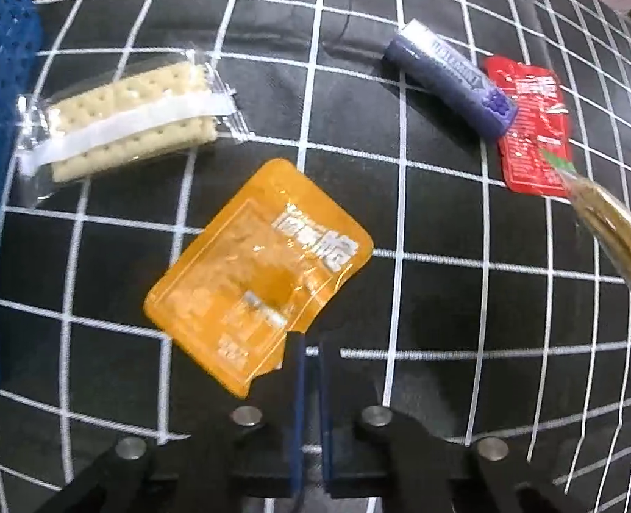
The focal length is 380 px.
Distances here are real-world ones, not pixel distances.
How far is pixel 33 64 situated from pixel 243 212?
15.8cm

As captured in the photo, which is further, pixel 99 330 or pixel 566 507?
pixel 99 330

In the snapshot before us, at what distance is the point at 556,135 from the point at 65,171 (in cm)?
28.9

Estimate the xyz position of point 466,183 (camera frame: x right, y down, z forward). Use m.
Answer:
(0.081, -0.038, 0.185)

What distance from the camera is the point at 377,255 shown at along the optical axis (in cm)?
17.0

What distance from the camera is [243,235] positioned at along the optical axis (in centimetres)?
15.6

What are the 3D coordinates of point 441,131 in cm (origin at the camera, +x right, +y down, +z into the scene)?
(6.9, -6.7, 18.6)

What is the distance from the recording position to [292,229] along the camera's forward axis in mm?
160

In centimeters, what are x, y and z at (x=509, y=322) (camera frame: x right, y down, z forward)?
(10.5, 3.6, 18.0)

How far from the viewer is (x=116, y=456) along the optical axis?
0.063 metres

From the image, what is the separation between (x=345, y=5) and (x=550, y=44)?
176 millimetres

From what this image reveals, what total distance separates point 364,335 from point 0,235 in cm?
18.6

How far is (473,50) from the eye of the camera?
0.200 metres

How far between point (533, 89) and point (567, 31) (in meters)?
0.117

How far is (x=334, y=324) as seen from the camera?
16.2 cm

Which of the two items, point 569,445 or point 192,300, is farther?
point 569,445

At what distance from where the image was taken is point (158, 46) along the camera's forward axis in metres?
0.162

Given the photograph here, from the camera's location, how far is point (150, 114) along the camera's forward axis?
0.148 metres

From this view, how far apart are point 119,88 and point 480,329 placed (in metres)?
0.215

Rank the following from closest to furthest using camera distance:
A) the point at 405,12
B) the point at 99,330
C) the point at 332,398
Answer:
the point at 332,398, the point at 99,330, the point at 405,12

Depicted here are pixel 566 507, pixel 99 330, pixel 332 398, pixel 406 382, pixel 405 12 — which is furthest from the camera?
pixel 405 12

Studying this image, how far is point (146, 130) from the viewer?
14.8cm

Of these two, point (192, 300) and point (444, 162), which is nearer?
point (192, 300)
